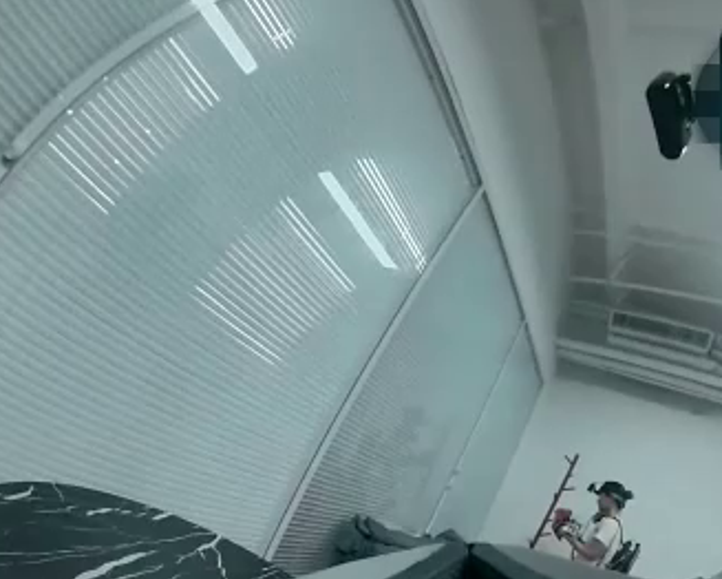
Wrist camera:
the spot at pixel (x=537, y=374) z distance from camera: 7.9ft
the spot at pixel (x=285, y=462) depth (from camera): 3.2ft
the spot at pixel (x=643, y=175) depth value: 5.7ft
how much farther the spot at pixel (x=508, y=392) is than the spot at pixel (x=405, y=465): 2.3ft
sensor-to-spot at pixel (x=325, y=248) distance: 3.4ft
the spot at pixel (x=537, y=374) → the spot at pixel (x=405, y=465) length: 5.5ft
